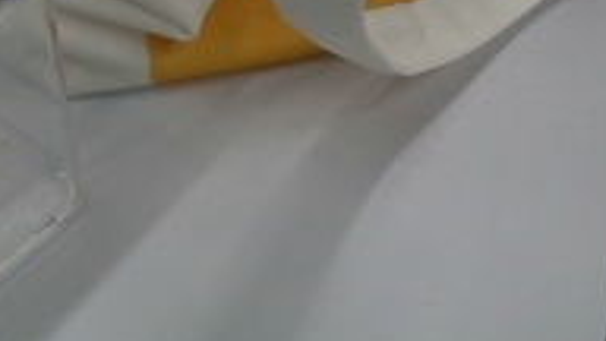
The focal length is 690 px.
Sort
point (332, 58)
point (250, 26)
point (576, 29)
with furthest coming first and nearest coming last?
point (576, 29) → point (332, 58) → point (250, 26)

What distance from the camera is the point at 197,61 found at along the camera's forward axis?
210mm

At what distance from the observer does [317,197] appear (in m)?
0.199

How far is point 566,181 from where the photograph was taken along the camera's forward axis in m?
0.219

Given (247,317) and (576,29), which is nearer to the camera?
(247,317)

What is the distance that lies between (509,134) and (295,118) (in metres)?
0.068

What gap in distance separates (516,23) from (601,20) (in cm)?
3.4

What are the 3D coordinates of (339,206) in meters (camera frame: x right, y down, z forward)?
(0.010, 0.011, 0.198)

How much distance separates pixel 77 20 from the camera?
0.187 metres

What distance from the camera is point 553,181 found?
218 millimetres

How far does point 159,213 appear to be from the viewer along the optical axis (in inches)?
7.35

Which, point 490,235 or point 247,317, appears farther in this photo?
point 490,235

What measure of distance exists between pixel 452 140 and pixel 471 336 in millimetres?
67

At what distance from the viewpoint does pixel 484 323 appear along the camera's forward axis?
0.182 metres

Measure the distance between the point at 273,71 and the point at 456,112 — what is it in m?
0.060

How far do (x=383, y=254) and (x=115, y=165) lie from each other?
80 mm

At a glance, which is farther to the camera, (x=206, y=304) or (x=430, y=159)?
(x=430, y=159)

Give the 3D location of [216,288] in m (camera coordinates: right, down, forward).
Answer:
(-0.023, 0.031, 0.174)

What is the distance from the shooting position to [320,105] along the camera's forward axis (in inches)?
8.77

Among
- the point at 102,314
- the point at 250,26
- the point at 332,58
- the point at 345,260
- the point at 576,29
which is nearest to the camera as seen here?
the point at 102,314

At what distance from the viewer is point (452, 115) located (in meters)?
0.229

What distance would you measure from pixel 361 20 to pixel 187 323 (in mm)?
83

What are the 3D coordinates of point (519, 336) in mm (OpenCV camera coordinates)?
(54, 42, 181)
